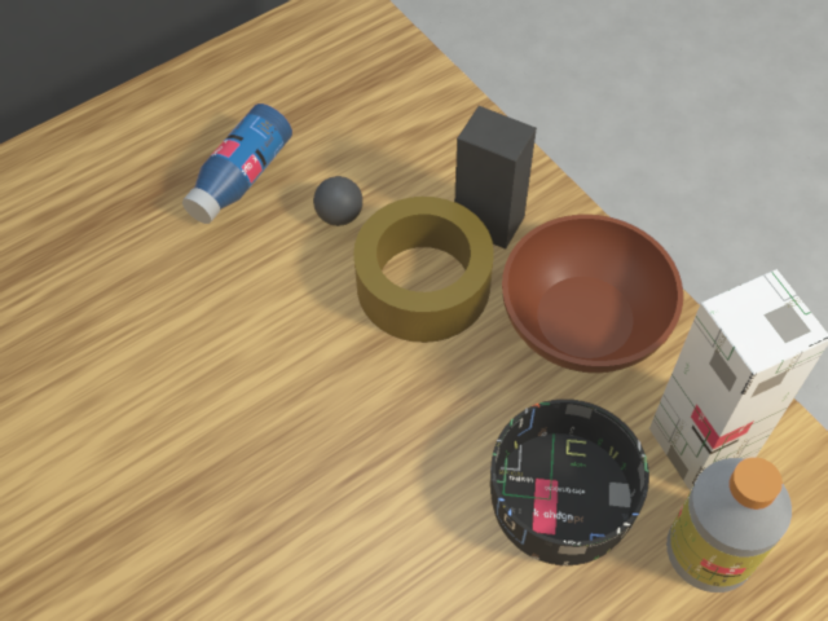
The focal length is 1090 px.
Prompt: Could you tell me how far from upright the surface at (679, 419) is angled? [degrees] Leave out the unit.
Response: 0

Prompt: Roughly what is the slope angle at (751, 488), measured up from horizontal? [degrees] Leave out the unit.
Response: 0

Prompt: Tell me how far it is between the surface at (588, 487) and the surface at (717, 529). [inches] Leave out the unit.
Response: 5

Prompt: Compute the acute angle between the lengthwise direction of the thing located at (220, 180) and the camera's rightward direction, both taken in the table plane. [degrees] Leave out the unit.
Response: 60

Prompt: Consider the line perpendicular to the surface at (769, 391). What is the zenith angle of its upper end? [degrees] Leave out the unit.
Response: 90

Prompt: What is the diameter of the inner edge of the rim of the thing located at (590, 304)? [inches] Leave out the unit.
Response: 5

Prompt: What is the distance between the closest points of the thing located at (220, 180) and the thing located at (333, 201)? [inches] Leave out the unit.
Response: 2

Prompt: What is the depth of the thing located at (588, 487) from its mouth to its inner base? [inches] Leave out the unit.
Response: 2

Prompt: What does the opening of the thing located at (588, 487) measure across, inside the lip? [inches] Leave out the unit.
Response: 4

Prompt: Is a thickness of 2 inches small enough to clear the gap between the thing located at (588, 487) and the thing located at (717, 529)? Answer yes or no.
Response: No

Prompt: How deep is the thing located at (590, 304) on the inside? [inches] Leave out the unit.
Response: 2

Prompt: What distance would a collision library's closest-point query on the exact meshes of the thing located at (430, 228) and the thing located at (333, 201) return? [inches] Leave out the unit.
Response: 1

